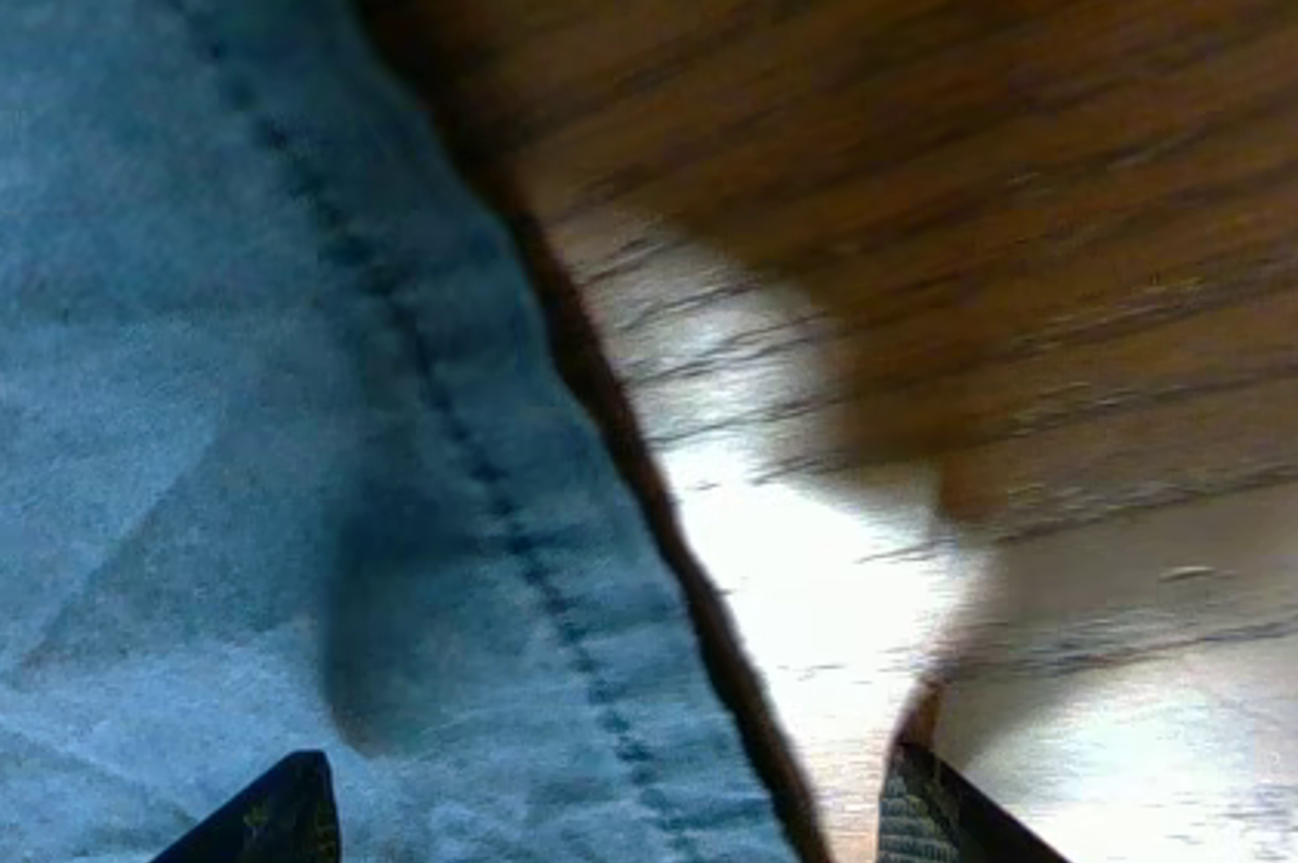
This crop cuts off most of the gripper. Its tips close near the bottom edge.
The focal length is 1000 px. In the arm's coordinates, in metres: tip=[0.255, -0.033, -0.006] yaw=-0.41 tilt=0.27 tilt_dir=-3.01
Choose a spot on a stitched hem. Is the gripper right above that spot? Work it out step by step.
Stitched hem: at (559, 617)
Going straight down, the gripper lands at: (627, 745)
Offset right in the image ≈ -0.007 m
Offset up in the image ≈ 0.016 m
Image right, in the arm's axes = (cos(yaw), sin(yaw)) = (cos(-0.41), sin(-0.41)) = (0.917, -0.399)
Image up, in the arm's axes = (-sin(yaw), cos(yaw)) = (0.399, 0.917)
Move = offset right × image right + offset up × image up = -0.007 × (0.917, -0.399) + 0.016 × (0.399, 0.917) = (0.000, 0.017) m
Target = tip + move = (0.255, -0.033) + (0.000, 0.017) = (0.255, -0.016) m
Distance to move = √(0.000² + 0.017²) = 0.017 m
Lined up (within 0.02 m)? 0.017 < 0.02, so yes
